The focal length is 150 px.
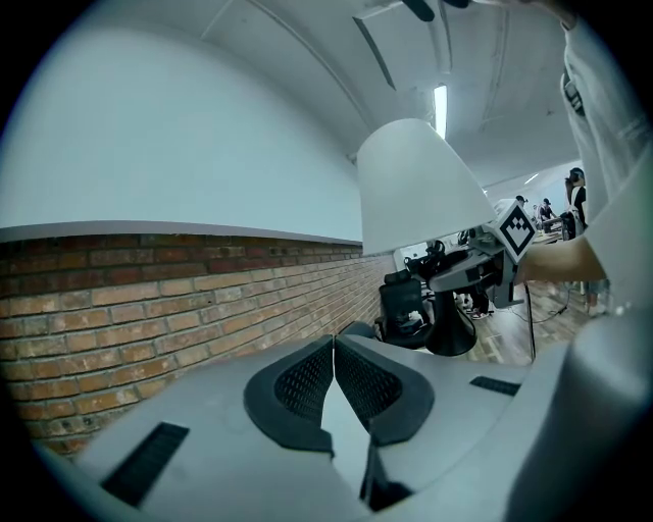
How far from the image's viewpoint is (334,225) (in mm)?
1086

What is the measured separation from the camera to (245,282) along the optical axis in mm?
604

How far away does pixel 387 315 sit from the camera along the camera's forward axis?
66.76 inches

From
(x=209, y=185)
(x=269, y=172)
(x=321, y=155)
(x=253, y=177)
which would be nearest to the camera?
(x=209, y=185)

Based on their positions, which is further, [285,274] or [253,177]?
[285,274]

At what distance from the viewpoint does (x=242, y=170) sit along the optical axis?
547mm

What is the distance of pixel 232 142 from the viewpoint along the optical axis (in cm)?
51.8

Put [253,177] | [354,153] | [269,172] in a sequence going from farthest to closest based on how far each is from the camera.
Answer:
[354,153]
[269,172]
[253,177]

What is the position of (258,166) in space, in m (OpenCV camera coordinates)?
(-0.329, -0.446, 0.626)

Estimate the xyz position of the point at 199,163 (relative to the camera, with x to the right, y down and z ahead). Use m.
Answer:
(-0.455, -0.344, 0.395)

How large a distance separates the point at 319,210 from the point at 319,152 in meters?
0.72

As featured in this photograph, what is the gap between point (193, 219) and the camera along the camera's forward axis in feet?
1.21

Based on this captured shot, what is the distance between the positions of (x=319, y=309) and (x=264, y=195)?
2.326 feet

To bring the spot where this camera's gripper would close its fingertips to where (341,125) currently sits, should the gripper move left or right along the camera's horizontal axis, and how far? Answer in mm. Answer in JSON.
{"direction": "right", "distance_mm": 172}

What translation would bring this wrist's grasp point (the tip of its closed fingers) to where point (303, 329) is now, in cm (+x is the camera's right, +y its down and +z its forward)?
(-14.1, 32.0, 67.3)

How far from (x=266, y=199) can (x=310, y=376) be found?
27.56 inches

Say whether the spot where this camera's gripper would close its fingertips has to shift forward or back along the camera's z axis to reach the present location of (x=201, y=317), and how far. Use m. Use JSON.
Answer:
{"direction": "forward", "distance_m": 0.317}

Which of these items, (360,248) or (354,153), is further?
(354,153)

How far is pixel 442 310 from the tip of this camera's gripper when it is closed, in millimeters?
217

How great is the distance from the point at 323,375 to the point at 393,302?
1858 mm

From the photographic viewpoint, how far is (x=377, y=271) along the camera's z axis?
2052mm

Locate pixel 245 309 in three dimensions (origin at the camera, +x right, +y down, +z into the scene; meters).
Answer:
(-0.339, 0.200, 0.571)

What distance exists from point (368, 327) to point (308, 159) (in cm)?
137.7

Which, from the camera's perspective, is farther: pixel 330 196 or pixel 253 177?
pixel 330 196

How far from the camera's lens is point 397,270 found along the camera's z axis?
10.795ft

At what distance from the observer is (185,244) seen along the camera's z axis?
43.5 cm

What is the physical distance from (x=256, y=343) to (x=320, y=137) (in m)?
1.87
